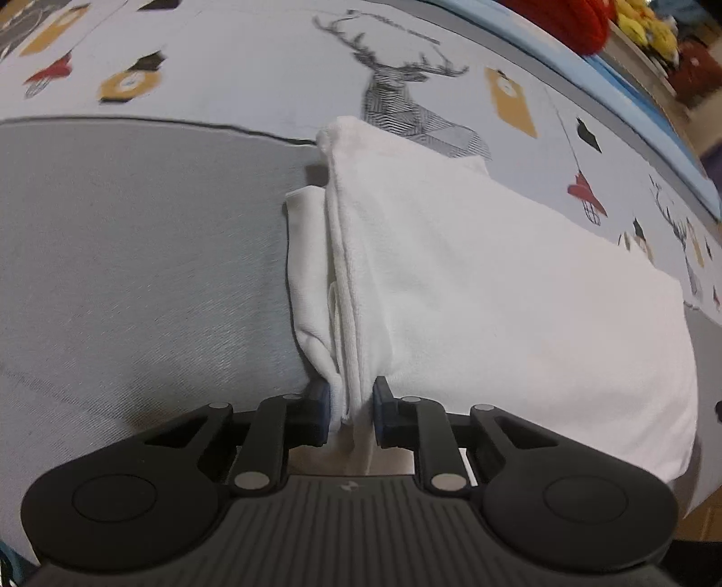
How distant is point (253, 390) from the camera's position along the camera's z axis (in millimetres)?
166

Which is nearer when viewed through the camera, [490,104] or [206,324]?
[206,324]

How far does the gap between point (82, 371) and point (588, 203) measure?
1.568ft

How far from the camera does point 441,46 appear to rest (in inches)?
12.78

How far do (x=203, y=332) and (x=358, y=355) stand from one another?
84 mm

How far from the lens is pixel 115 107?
18.7cm

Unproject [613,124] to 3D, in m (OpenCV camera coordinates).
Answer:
(0.521, -0.354, 0.447)

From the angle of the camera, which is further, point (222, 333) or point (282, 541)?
point (222, 333)

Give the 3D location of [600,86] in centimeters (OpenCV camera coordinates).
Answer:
(54.3, -47.3, 46.8)

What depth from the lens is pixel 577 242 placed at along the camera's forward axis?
0.24 meters

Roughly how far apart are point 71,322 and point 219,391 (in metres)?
0.10

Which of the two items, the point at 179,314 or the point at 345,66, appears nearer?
the point at 179,314

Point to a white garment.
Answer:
[497,280]

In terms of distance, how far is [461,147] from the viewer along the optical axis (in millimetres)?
264

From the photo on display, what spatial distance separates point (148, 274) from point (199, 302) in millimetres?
37

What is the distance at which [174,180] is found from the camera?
18.6 cm

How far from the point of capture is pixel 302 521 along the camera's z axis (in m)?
0.05

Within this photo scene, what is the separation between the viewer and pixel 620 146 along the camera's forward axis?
41.9 centimetres
